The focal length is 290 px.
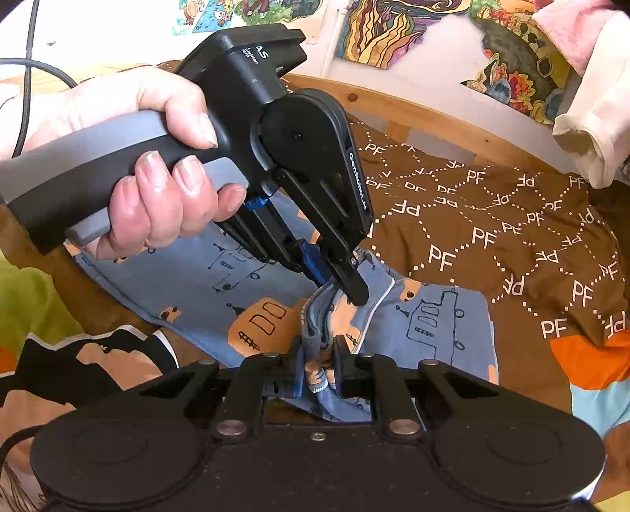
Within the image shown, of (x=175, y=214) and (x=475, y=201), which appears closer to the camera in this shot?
(x=175, y=214)

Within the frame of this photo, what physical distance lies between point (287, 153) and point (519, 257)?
12.03 inches

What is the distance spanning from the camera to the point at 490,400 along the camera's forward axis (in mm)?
62

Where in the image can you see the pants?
[433,327]

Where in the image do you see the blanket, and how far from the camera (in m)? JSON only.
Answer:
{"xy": [453, 213], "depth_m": 0.335}

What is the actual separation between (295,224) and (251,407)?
246mm

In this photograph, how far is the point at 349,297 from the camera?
197 mm

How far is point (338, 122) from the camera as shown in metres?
0.12

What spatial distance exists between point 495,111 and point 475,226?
39.1cm

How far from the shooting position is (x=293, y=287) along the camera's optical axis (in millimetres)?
231

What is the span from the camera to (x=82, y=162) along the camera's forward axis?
0.247 feet

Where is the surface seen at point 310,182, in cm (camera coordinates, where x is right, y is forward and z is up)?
(-0.4, 14.8, 4.6)

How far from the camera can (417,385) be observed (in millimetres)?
82

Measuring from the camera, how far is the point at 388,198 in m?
0.35

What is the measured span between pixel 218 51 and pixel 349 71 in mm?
584

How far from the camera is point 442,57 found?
0.47 metres

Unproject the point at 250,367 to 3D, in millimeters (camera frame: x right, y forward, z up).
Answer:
(-21, 85, -29)

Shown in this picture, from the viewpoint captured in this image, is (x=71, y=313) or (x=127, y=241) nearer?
(x=127, y=241)

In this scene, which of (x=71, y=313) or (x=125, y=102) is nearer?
(x=125, y=102)
